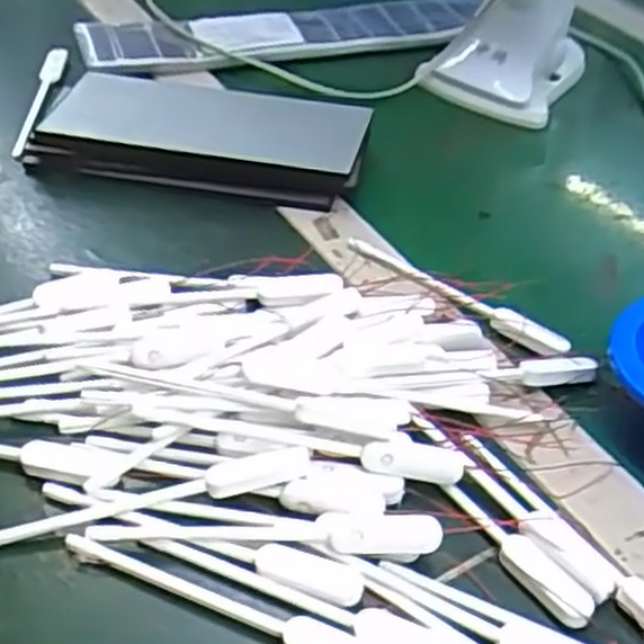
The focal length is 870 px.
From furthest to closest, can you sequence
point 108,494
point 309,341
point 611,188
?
point 611,188 → point 309,341 → point 108,494

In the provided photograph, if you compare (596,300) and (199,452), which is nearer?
(199,452)

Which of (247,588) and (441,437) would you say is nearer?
(247,588)

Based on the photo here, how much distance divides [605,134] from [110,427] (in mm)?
431

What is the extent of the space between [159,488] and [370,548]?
9.7cm

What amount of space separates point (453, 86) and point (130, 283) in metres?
0.323

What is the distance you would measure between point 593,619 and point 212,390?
18.7 centimetres

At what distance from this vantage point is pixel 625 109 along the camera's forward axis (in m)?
0.650

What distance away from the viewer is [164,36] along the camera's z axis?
0.681 metres

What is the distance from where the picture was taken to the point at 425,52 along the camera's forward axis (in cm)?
70.4

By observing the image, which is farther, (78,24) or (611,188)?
(78,24)

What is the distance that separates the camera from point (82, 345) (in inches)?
16.85

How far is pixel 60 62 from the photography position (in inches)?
25.61

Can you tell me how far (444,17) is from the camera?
725mm

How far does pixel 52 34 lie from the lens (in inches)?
26.76

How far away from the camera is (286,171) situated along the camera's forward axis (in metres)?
0.533

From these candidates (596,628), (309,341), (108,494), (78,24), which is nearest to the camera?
(596,628)

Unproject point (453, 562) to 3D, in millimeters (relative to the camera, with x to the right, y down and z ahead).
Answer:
(55, 102, 360)

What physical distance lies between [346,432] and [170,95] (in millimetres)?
314

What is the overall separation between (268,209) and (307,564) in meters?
0.257

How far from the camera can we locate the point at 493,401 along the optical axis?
412 millimetres

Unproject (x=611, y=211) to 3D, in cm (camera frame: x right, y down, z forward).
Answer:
(19.4, -7.4, 57.5)

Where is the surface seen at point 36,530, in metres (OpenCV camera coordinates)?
(-0.118, 0.087, 0.362)
